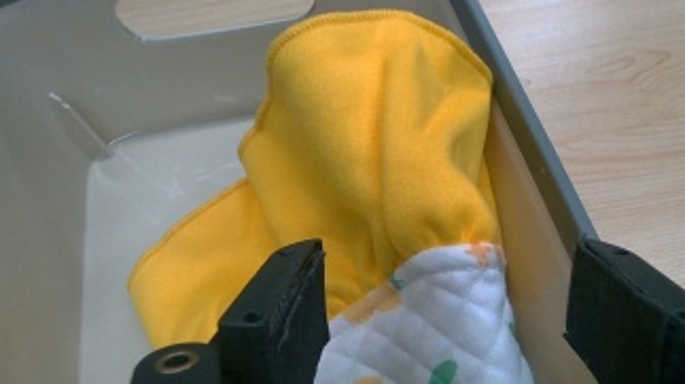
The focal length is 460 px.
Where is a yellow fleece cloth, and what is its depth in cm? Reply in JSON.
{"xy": [361, 145], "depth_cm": 12.6}
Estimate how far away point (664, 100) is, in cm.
27.3
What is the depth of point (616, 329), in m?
0.083
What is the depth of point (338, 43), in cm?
13.1
